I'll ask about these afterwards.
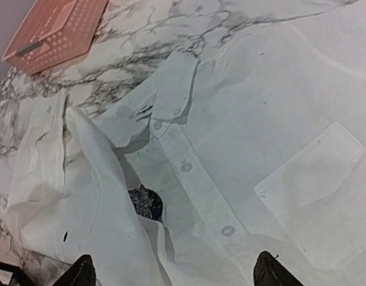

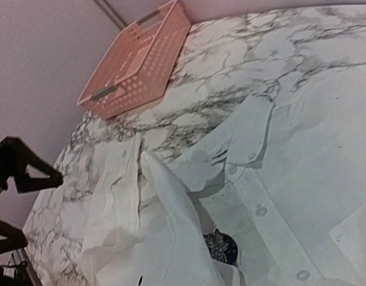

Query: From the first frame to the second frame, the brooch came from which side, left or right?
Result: Left.
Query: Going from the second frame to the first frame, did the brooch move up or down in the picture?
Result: Up.
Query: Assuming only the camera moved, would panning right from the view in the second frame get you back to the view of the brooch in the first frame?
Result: Yes.
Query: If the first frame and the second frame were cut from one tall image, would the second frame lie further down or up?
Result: Up.
